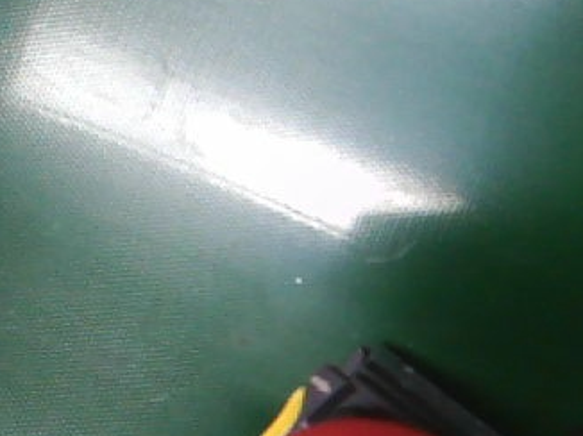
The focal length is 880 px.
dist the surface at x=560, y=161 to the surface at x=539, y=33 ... 2.5 cm.
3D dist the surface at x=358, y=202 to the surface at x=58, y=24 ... 7.2 cm.
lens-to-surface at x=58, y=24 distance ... 18.7 cm.
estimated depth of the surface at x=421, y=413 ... 16.1 cm.
